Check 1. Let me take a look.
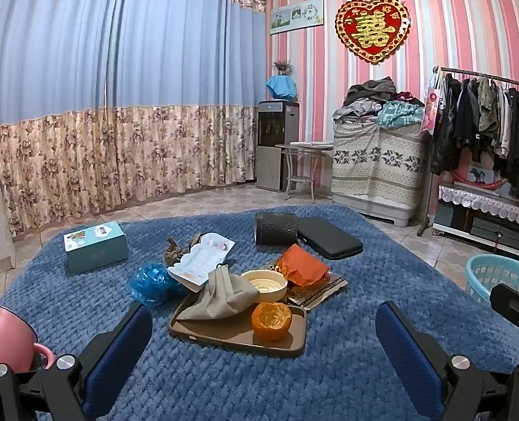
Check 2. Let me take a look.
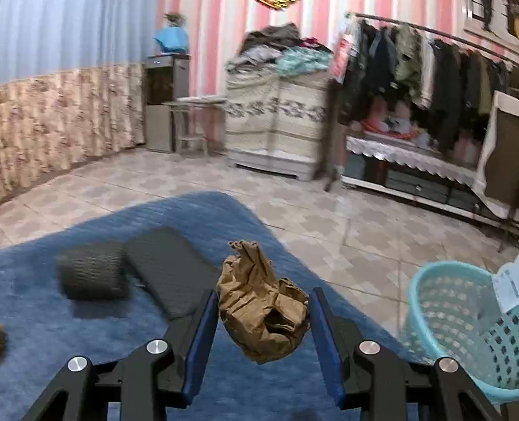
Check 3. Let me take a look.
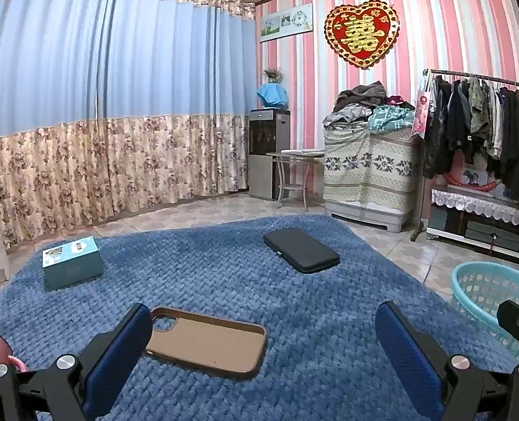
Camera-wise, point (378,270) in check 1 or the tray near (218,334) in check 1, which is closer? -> The tray near (218,334) in check 1.
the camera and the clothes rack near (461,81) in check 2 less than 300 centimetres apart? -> Yes.
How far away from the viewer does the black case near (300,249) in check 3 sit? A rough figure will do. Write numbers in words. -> Forty-nine centimetres.
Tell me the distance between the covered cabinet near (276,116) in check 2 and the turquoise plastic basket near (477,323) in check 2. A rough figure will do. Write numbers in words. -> One hundred eighty-seven centimetres.
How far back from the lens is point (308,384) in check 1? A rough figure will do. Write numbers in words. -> Twenty-one centimetres.
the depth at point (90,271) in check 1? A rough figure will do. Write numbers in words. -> Thirty-eight centimetres.
